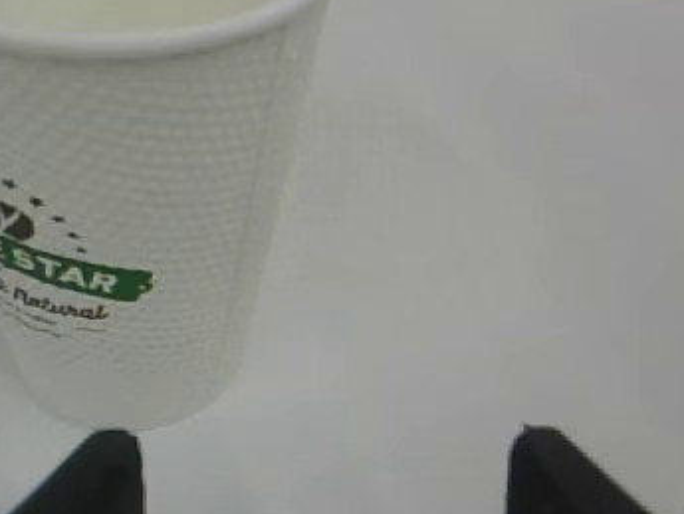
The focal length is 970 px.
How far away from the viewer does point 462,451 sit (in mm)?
233

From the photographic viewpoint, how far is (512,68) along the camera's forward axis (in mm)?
349

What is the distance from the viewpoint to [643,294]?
277mm

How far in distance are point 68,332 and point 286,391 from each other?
0.210 feet

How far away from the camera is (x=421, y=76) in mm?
341

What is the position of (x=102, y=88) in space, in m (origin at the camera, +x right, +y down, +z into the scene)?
(-0.035, -0.025, 0.141)

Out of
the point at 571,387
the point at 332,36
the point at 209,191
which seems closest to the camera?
the point at 209,191

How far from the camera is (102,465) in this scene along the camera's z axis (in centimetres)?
10.6

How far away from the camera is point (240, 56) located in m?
0.147

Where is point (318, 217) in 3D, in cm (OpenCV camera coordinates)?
(-0.7, -1.2, 28.5)

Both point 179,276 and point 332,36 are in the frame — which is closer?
point 179,276

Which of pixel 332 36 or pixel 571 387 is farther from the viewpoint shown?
pixel 332 36

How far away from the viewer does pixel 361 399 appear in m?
0.241

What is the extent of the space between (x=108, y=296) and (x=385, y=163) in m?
0.140

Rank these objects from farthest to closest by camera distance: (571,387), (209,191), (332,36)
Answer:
(332,36)
(571,387)
(209,191)

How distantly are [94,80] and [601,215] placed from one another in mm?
196

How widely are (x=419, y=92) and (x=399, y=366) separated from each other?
0.393 ft

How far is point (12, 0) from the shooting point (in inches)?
7.98

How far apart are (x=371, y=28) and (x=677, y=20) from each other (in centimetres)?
12.1

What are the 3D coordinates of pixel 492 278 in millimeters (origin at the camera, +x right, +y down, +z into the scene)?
(42, 6, 275)

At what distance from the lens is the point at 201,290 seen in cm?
19.2

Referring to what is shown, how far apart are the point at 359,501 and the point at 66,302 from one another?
81 millimetres

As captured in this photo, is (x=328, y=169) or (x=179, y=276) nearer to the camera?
(x=179, y=276)
